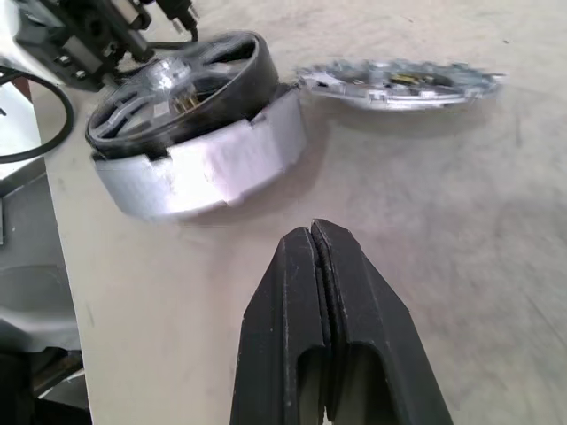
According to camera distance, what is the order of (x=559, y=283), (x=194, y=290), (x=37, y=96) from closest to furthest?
(x=559, y=283) < (x=194, y=290) < (x=37, y=96)

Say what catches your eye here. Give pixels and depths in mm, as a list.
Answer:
- motor housing (199, 168): 116 mm

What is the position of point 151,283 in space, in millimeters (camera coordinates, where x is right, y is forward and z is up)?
(-51, 137, -28)

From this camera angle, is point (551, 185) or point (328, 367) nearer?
point (328, 367)

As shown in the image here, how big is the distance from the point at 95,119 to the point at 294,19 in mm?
157

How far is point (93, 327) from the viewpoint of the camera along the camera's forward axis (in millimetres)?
132

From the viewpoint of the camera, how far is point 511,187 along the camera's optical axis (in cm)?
12.2

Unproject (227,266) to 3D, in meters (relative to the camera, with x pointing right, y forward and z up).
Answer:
(-0.020, 0.132, -0.020)

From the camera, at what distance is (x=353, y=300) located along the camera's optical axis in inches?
2.50

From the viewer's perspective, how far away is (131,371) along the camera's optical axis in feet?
0.385

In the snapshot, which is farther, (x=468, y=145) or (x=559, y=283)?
(x=468, y=145)

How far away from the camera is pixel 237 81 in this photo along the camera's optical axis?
120mm

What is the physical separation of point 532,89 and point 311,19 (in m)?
0.142

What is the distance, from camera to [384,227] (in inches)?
4.94

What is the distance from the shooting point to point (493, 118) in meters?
0.141

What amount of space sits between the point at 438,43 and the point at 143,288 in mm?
189

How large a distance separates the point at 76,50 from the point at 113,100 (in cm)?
3.5

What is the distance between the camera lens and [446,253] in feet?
0.374
